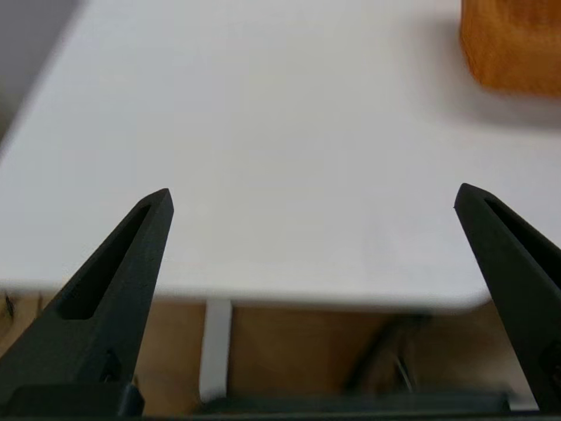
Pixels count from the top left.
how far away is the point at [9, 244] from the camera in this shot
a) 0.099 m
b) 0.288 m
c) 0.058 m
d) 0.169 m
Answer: b) 0.288 m
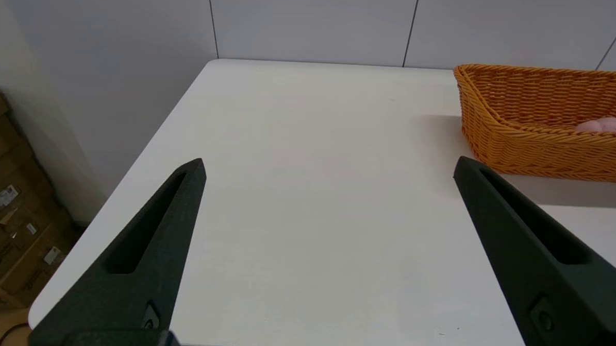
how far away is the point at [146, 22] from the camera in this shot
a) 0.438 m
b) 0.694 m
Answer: b) 0.694 m
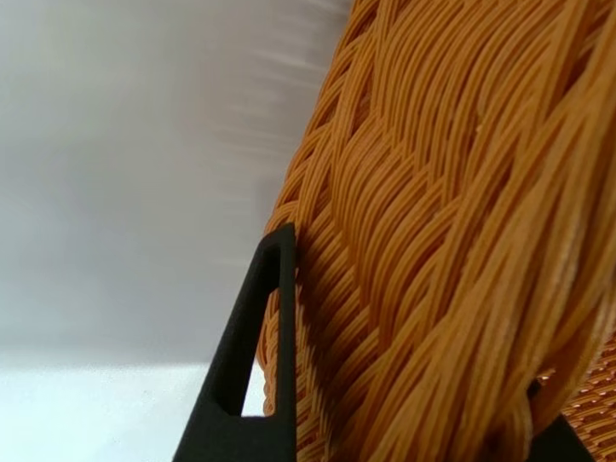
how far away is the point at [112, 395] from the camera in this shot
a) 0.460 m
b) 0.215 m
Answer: b) 0.215 m
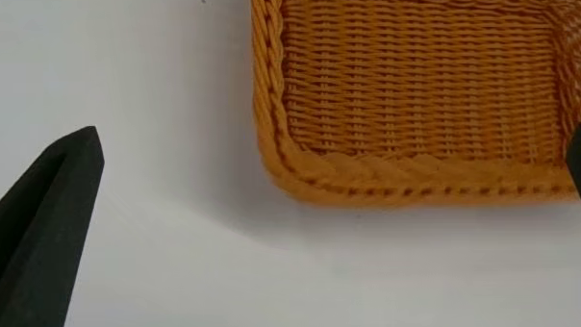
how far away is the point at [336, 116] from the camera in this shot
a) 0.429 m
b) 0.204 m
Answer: a) 0.429 m
